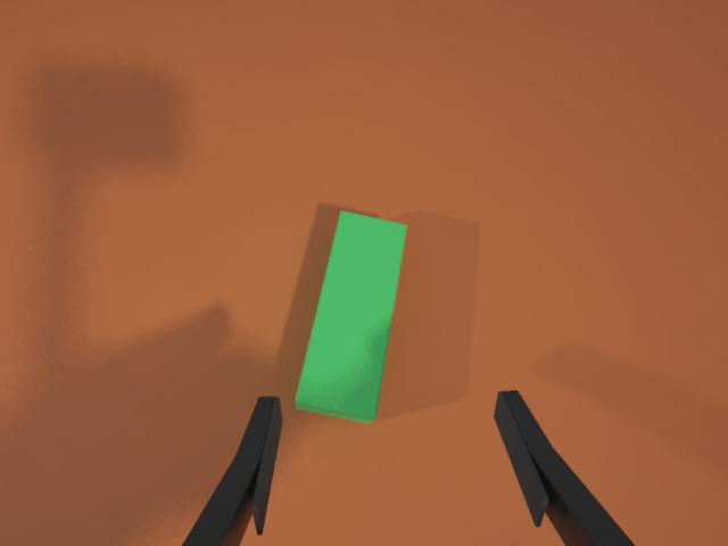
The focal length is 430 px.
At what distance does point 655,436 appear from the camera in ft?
0.63

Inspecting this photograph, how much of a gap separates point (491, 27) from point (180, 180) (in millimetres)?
226

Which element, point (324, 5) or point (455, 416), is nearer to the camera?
point (455, 416)

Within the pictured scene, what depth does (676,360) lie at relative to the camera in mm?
208

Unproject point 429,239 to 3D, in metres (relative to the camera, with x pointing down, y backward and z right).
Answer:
(-0.017, -0.219, 0.033)

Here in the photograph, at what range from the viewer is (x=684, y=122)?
10.86 inches

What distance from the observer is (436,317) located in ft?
0.66

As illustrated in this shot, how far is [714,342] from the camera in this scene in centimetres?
21.4

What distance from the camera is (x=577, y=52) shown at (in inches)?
11.46

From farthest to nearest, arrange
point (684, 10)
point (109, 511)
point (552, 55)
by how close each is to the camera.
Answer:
point (684, 10) → point (552, 55) → point (109, 511)

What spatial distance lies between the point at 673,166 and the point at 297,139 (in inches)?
8.77

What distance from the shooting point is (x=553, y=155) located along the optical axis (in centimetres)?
25.2

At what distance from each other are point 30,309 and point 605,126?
318 millimetres

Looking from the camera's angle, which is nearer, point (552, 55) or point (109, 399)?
point (109, 399)

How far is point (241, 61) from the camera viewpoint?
0.828 ft

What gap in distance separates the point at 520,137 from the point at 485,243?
7.8 centimetres

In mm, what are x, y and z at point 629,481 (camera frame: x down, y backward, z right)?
(88, -183, 112)
